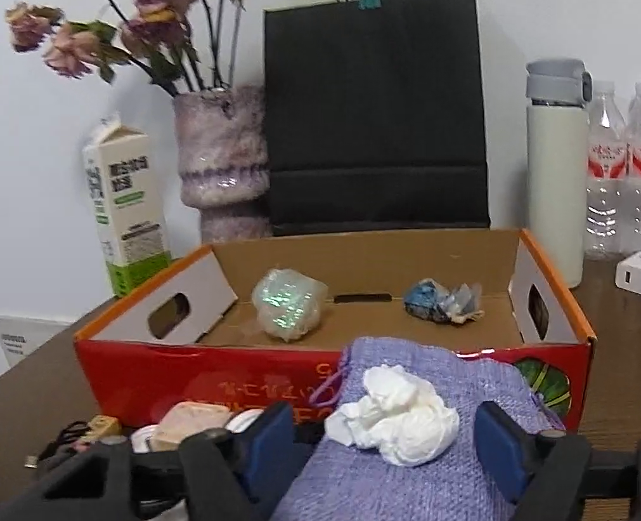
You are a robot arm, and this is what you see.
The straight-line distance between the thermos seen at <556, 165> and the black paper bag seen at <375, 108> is 19.7 cm.
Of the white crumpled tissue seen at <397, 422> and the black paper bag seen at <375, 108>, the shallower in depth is the white crumpled tissue.
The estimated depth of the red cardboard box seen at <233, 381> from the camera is 25.9 cm.
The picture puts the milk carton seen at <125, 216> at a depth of 53.1 cm.
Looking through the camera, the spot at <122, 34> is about 51.7 cm away.
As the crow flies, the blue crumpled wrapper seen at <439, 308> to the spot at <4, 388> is 43.1 cm.
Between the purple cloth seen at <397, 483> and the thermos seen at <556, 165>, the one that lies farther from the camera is the thermos.
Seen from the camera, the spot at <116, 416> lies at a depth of 29.9 cm.
